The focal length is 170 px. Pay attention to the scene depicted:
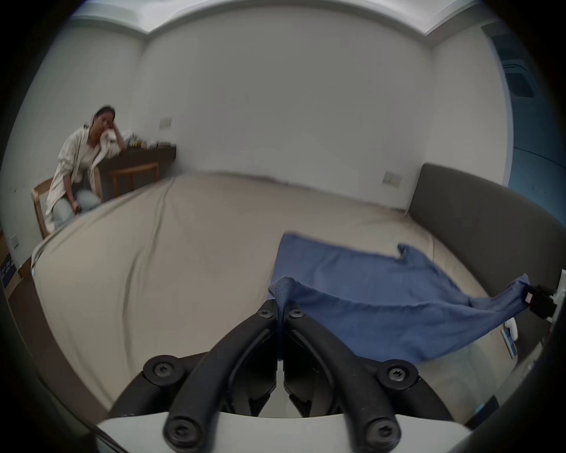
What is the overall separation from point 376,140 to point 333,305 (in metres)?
1.335

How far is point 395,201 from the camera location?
1.282 meters

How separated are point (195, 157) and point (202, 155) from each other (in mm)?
77

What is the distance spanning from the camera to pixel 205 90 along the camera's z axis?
3.477 ft

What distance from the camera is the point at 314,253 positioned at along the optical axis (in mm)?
501

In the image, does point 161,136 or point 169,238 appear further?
point 161,136

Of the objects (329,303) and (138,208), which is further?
(138,208)

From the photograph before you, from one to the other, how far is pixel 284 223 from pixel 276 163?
816 millimetres

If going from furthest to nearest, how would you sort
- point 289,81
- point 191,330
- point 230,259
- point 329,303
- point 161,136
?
point 161,136 → point 289,81 → point 230,259 → point 329,303 → point 191,330

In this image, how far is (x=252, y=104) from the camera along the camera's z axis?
110.6 cm

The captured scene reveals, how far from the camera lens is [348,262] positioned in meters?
0.474

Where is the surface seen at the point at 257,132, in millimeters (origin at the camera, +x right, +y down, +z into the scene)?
(-207, -766, 1206)

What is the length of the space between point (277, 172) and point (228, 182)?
43.0cm

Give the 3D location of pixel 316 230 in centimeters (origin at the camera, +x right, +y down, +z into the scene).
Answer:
(13.0, 1.3, 64.9)

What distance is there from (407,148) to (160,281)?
1.726m

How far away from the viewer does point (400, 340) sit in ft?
0.744

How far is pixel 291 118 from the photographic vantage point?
3.709 feet

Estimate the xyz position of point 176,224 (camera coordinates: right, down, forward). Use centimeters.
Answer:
(-37.6, -1.1, 51.8)

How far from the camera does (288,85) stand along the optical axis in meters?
1.008

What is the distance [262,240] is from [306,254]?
144 millimetres

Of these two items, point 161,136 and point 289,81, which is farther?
point 161,136

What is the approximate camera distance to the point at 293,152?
124.5cm

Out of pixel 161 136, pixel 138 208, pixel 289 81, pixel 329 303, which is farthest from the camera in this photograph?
pixel 161 136
